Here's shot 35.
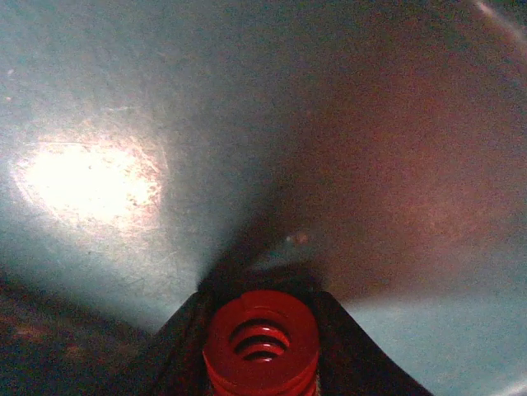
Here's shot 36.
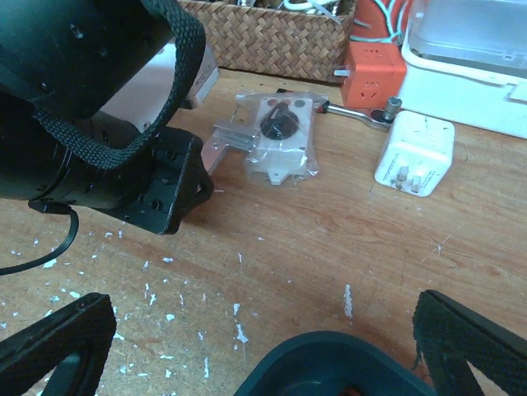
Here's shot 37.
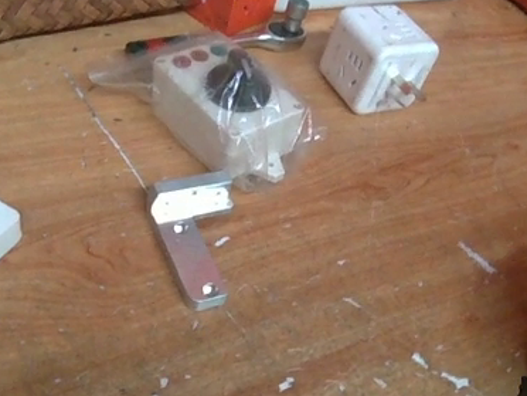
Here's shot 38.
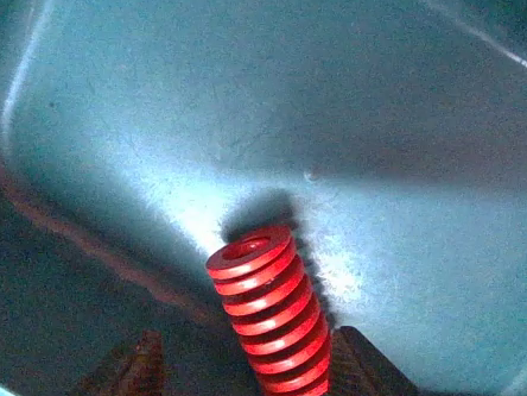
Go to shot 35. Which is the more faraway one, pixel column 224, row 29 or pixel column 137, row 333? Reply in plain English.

Pixel column 137, row 333 sits farther back.

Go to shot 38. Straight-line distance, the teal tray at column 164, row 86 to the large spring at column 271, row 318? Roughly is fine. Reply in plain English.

approx 84 mm

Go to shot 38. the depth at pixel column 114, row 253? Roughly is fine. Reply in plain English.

Around 169 mm.

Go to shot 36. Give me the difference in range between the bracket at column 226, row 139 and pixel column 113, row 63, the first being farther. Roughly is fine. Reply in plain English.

Looks like 209 mm.

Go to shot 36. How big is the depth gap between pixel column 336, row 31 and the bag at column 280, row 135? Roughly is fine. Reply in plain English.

Pixel column 336, row 31 sits 55 mm further back.

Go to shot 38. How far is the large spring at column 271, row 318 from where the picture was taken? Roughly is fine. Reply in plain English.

143 mm or so.

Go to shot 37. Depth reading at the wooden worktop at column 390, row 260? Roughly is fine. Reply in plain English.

Depth: 322 mm.

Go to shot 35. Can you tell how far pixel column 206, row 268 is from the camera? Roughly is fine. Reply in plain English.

Approximately 91 mm.

